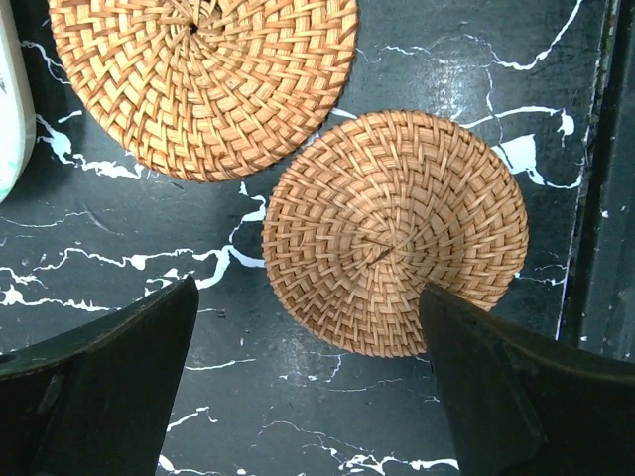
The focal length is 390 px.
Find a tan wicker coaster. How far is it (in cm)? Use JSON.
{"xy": [212, 88], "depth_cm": 13.7}
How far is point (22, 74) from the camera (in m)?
0.137
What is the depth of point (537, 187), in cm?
14.1
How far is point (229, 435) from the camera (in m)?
0.195
